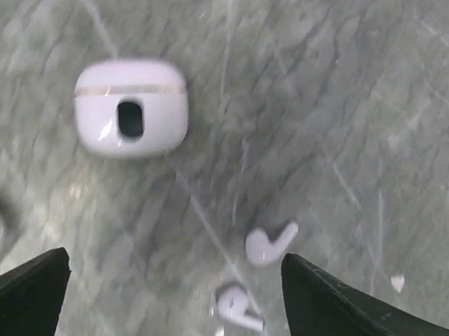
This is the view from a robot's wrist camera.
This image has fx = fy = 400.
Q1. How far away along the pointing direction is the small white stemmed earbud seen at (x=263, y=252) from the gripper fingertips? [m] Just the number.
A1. 0.037

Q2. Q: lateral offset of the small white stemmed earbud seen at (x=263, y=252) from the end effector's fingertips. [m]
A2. right 0.044

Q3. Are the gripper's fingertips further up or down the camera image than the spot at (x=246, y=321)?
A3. up

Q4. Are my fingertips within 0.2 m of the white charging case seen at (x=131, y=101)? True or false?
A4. true

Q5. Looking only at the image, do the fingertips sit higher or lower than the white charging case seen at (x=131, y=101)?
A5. lower

